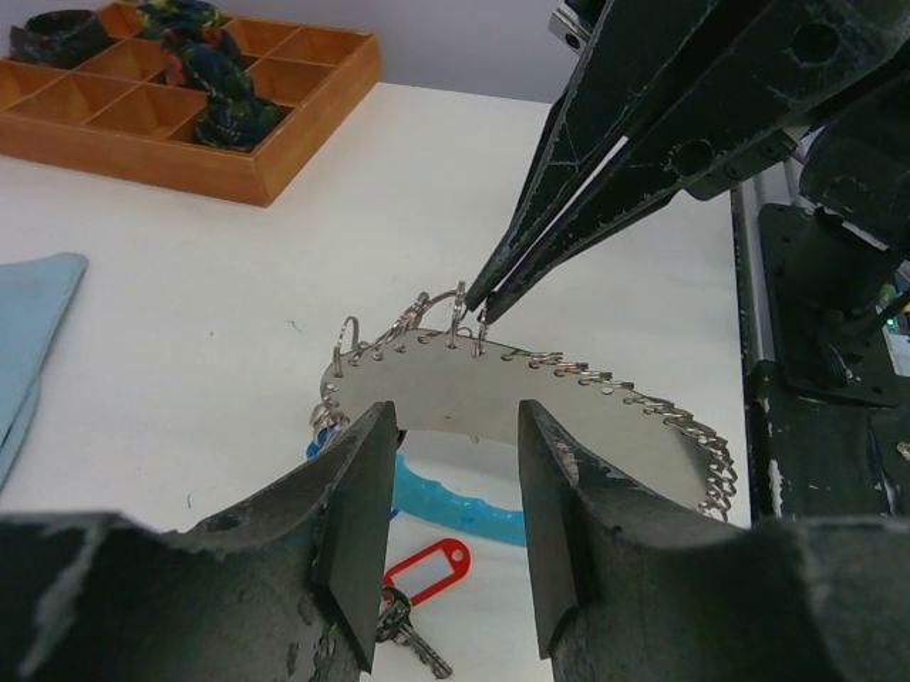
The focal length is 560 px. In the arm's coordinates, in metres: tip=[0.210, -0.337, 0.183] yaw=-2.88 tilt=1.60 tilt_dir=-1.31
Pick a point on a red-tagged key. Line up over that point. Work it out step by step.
Red-tagged key: pixel (437, 567)
Going straight down, the gripper lands at: (470, 602)
Error right in the picture: about -0.017 m
Error up in the picture: about 0.017 m
Picture right, in the arm's axes = (cos(yaw), sin(yaw)) = (cos(-2.88), sin(-2.88)) = (-0.966, -0.259)
Picture up, in the arm's axes = (-sin(yaw), cos(yaw)) = (0.259, -0.966)
Move = error right * picture right + error up * picture up = -0.017 * (-0.966, -0.259) + 0.017 * (0.259, -0.966) = (0.021, -0.012) m
Target = tip + move = (0.210, -0.337) + (0.021, -0.012) = (0.231, -0.349) m
Length of the move = sqrt(0.021^2 + (-0.012)^2) = 0.024 m
Lined up already (within 0.02 m)? 0.024 >= 0.02, so no
